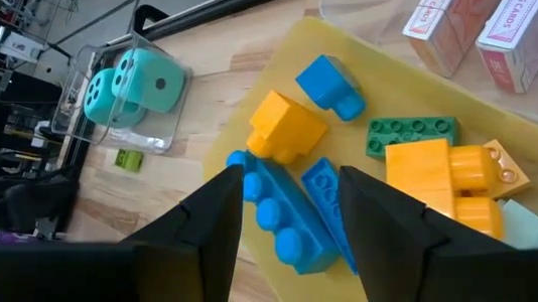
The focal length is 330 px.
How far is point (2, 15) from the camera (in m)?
4.44
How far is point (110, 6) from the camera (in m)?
3.72
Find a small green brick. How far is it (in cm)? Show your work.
Position in the image: (392, 131)
Edge pixels: (366, 138), (456, 136)
Apparent size = sqrt((456 - 366)**2 + (138 - 136)**2) = 90 px
True size ~ 6.5 cm
Depth = focal length * true size / apparent size = 330 * 6.5 / 90 = 23.8 cm
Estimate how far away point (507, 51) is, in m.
0.18
